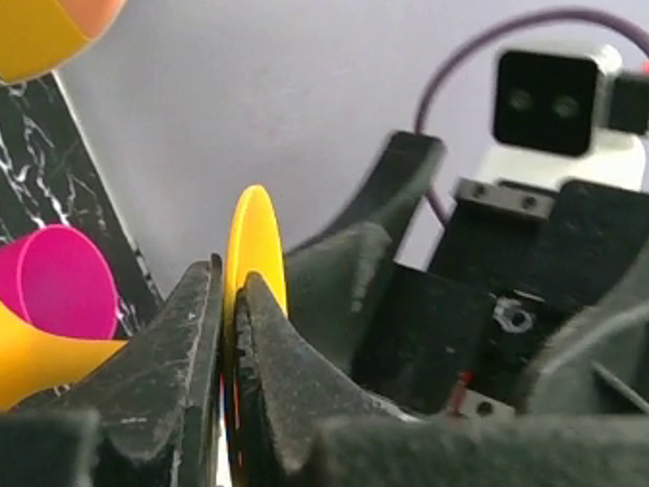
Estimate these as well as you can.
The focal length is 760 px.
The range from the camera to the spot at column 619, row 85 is 294 mm.
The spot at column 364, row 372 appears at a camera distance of 274 mm.
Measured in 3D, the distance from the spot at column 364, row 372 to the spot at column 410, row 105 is 457 mm.
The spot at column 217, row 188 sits 784 mm from the camera.
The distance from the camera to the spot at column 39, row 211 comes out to 665 mm.
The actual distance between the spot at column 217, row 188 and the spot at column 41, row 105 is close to 196 mm.
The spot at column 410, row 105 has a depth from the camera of 693 mm.
